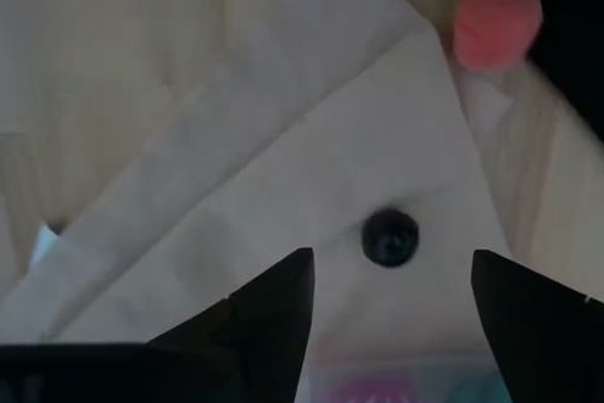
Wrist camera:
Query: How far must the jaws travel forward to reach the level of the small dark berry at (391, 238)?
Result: The small dark berry at (391, 238): 49 millimeters.
